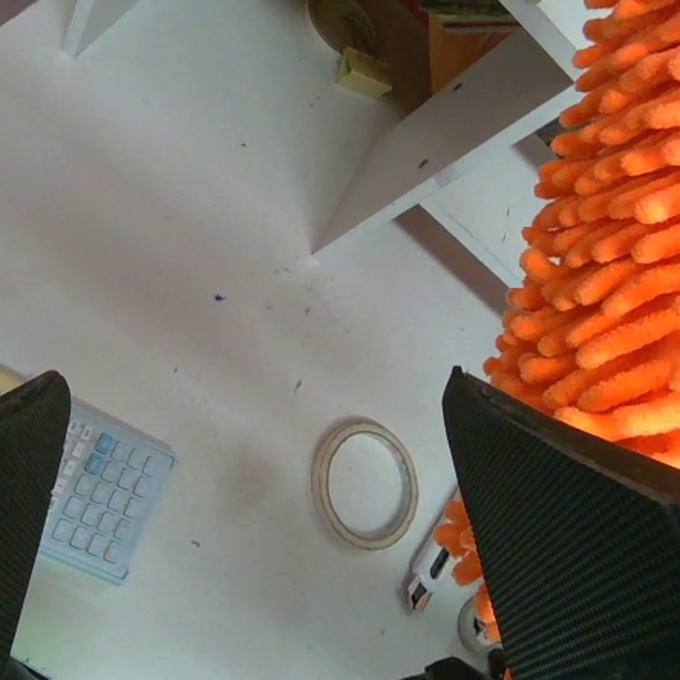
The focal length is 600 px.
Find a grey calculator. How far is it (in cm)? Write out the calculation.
Location: (114, 472)
Endpoints: (67, 563), (125, 426)
Span in pixels = √((125 − 67)² + (563 − 426)²) = 149 px
True span ≈ 8.1 cm
Depth = focal length × true span / span in pixels = 600 × 8.1 / 149 = 32.6 cm
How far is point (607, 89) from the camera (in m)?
0.170
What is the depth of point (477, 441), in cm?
12.3
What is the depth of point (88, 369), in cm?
37.8
